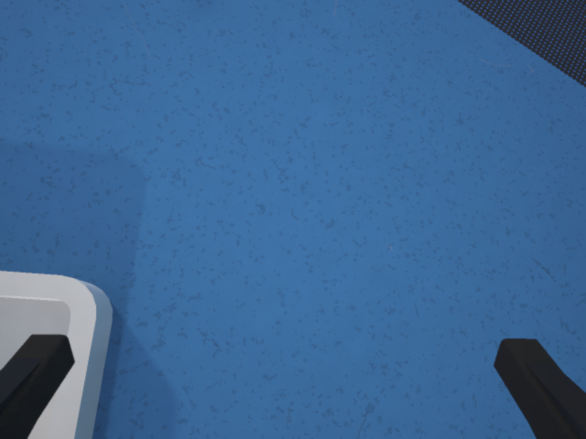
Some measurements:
1. How distant is the surface at <425, 274> from the surface at <487, 5> in cm?
135.2 cm
2. What's the 3D distance the surface at <119, 406> to the surface at <102, 237> in cm?
6.5 cm
3. Looking at this photo, is the surface at <102, 237> or the surface at <487, 5> farther from where the picture was taken?
The surface at <487, 5>
4. If you measured straight from the surface at <191, 176> to the surface at <302, 190> with a ruler, what would you get in cm?
5.0 cm
5. Estimate the distance from the camera to the surface at <432, 45>. Report lengths in cm.
21.7 cm
6. Tell me the distance from the camera to the surface at <191, 176>. Report lengths in cm.
17.6 cm
7. How far back from the surface at <119, 406> is the surface at <302, 190> along the optical axis in cm?
3.4 cm
8. From this vantage point, how far off is the surface at <425, 274> in cm?
18.3 cm
